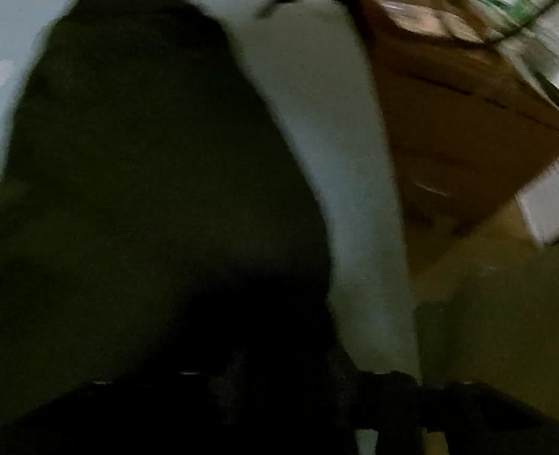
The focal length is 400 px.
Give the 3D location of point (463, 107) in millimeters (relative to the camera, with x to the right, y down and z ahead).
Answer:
(252, -171, 489)

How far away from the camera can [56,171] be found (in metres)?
0.234

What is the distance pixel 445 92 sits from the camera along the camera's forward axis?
46.7 centimetres

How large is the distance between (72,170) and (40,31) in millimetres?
241

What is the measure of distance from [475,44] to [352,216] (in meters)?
0.316

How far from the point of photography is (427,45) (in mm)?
412

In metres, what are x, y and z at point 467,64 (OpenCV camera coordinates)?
(0.231, -0.209, 0.423)

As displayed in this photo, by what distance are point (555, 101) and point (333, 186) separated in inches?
14.61

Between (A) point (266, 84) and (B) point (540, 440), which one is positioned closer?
(B) point (540, 440)

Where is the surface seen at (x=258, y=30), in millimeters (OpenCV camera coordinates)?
(-24, -218, 399)

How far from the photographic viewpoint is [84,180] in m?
0.234

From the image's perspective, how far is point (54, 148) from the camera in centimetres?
24.2

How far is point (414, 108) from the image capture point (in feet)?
1.640

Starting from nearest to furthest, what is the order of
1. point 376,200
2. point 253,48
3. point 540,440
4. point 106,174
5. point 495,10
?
point 540,440, point 106,174, point 376,200, point 253,48, point 495,10

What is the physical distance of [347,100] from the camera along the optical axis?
1.227ft

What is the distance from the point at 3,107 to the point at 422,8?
19.34 inches

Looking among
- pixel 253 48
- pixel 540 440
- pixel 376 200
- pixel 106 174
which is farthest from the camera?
pixel 253 48

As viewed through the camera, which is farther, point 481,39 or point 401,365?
point 481,39

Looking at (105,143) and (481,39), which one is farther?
(481,39)

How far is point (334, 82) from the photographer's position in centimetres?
38.2

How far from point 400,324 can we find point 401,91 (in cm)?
32.9

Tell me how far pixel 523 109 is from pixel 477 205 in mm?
281

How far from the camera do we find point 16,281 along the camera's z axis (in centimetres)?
19.9
